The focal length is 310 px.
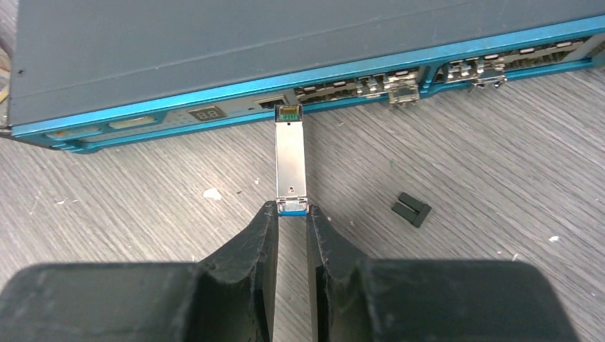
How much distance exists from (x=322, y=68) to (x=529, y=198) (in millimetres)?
114

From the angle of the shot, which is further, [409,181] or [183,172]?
[183,172]

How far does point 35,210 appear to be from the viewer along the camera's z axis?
0.198m

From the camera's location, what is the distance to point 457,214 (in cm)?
14.9

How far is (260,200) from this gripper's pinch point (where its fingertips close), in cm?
2.7

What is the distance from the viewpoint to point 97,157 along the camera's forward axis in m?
0.195

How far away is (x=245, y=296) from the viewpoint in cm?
5.3

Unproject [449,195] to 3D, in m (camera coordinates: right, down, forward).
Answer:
(0.074, 0.010, 0.151)

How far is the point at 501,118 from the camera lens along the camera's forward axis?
0.500 feet

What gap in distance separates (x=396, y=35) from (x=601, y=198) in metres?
0.119

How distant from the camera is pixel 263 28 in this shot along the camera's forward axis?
139mm

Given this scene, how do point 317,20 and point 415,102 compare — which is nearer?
point 317,20

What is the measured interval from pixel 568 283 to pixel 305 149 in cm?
13.6

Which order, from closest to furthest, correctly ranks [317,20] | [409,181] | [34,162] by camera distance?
[317,20]
[409,181]
[34,162]

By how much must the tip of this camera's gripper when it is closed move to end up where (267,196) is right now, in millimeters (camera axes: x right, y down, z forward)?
(-14, -6, 20)

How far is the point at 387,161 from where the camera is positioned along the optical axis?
160 millimetres

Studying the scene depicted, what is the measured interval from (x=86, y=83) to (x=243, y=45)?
8.3 centimetres

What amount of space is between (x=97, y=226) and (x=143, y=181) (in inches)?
1.56

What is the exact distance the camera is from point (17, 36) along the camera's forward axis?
0.166m

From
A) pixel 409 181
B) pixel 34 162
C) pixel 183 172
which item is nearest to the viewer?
pixel 409 181

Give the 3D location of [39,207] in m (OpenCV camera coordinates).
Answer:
(-0.168, 0.021, 0.197)

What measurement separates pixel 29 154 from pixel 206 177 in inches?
5.23

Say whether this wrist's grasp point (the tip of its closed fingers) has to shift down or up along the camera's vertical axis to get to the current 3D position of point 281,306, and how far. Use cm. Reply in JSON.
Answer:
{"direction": "down", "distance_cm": 4.9}

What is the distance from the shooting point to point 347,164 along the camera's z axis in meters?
0.164

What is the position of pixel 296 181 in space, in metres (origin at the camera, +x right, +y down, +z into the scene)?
(-0.001, 0.003, 0.140)

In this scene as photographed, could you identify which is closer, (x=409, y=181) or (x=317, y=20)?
(x=317, y=20)

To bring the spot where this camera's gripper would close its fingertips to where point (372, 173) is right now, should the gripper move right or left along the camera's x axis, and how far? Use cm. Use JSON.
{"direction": "right", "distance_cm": 4.1}
